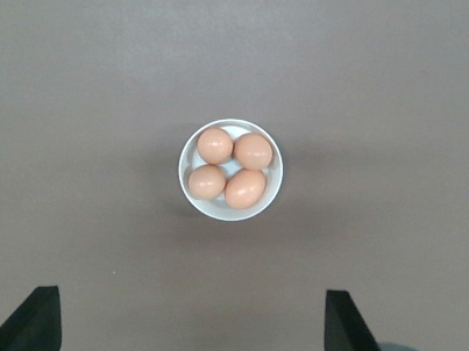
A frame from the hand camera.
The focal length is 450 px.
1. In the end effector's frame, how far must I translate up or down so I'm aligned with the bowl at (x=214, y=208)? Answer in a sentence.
The up/down offset of the bowl at (x=214, y=208) from the tool axis, in the end effector's frame, is 2.7 in down.
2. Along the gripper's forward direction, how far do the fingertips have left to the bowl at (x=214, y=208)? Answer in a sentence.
The along-axis distance from the fingertips to the bowl at (x=214, y=208) works out to 14.2 in.
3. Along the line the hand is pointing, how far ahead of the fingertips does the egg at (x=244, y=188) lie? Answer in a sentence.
The forward distance from the fingertips along the approach axis to the egg at (x=244, y=188) is 13.8 in.
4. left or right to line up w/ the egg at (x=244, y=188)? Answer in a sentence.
Compared with the jaws, the egg at (x=244, y=188) is off to the right.
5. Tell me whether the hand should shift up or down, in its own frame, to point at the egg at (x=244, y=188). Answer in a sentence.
In gripper coordinates, pointing straight at the egg at (x=244, y=188) requires the gripper to move down.
